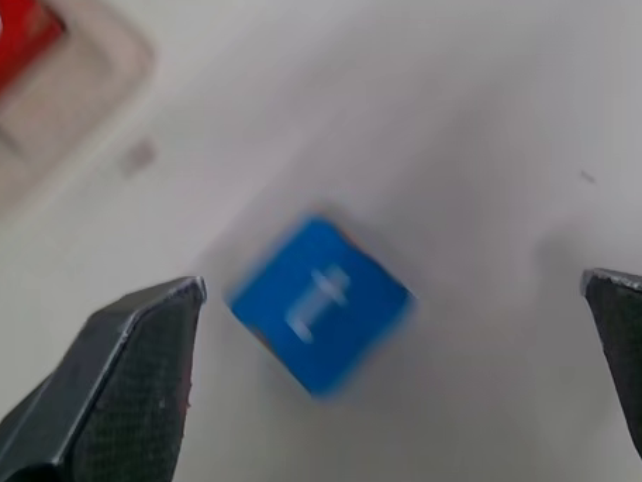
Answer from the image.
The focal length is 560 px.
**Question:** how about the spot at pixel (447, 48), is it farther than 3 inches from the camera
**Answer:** Yes

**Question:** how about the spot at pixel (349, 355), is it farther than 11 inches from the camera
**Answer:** No

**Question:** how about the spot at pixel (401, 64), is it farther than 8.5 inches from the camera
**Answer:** No

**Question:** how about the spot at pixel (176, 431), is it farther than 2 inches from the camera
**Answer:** Yes

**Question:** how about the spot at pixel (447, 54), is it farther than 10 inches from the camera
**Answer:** No

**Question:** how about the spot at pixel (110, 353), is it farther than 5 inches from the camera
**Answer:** No

